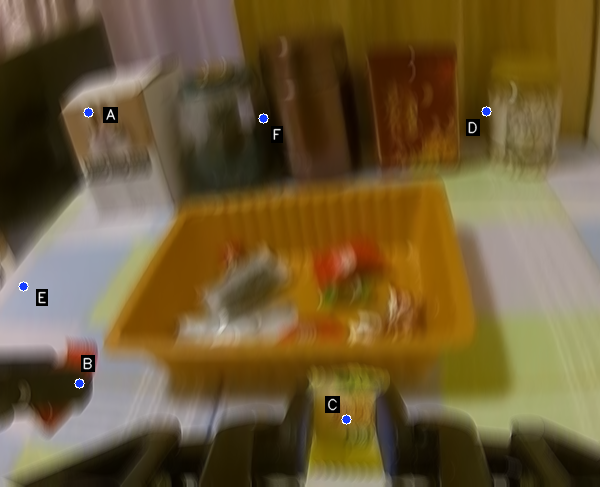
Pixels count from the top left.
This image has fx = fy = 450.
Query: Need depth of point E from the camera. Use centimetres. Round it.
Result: 52 centimeters
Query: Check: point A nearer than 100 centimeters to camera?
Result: Yes
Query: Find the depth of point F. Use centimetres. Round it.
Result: 58 centimeters
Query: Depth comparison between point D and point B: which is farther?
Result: Point D
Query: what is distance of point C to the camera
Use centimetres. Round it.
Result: 12 centimeters
